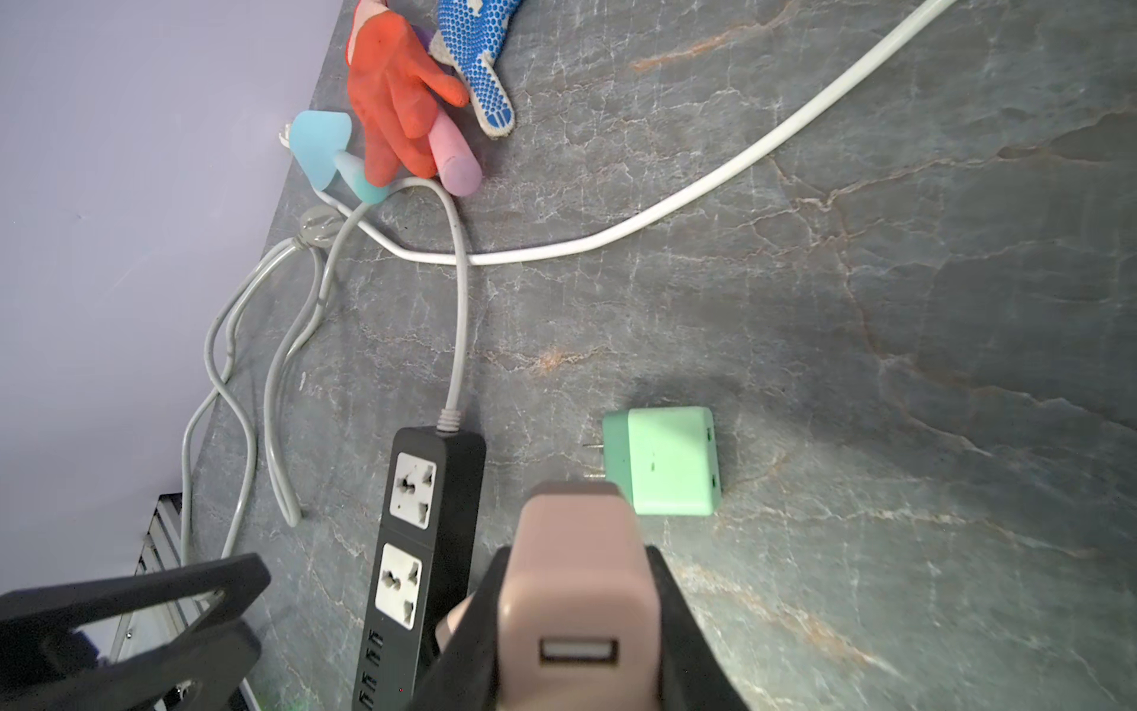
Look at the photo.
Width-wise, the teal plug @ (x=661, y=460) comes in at 4.7 centimeters.
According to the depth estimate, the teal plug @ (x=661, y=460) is 16.7 centimeters from the camera.
